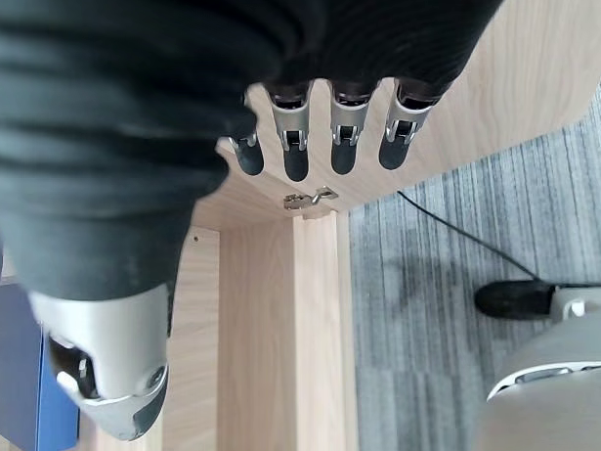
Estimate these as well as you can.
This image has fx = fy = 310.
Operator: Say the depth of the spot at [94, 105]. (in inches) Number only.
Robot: 1.7
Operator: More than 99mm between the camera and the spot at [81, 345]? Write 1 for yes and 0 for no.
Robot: 0
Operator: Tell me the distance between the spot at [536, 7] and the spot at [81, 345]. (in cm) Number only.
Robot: 30.1
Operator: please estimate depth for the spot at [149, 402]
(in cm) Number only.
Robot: 8.1
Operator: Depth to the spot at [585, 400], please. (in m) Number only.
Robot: 0.122
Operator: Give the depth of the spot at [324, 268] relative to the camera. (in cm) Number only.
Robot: 55.1
